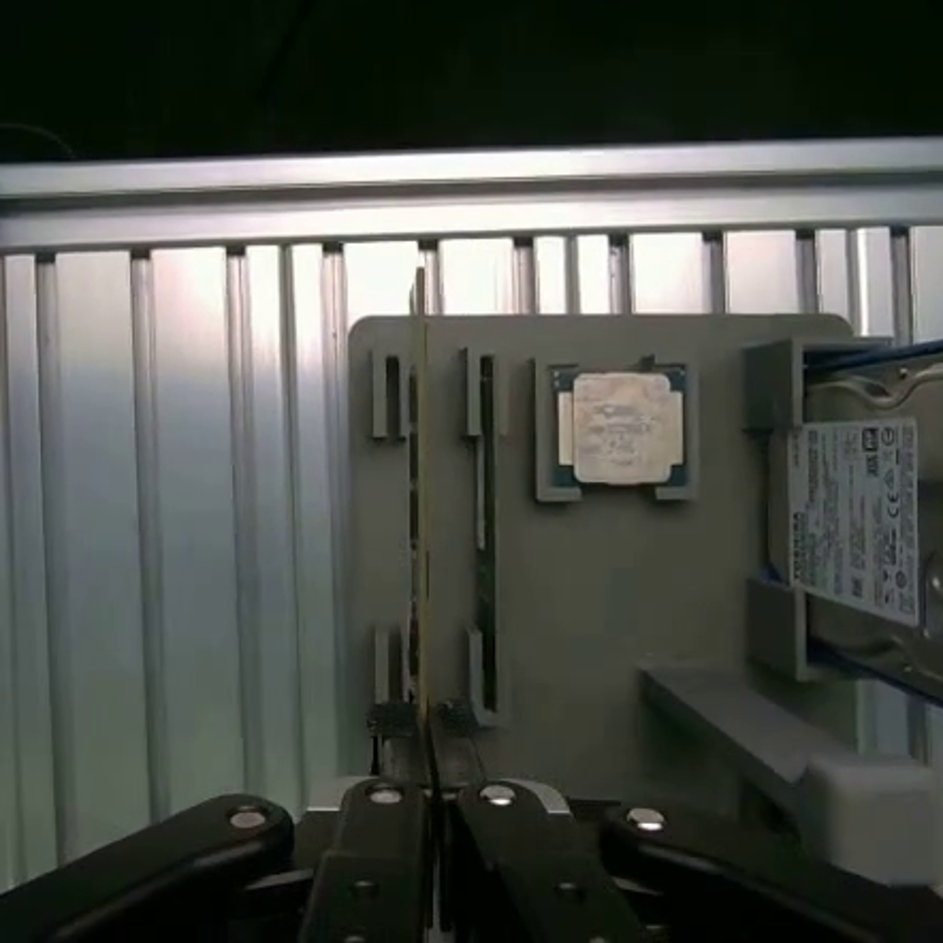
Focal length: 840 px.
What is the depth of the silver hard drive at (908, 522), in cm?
25.6
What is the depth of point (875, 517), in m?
0.262
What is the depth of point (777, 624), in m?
0.315
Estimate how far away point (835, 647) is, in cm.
29.0
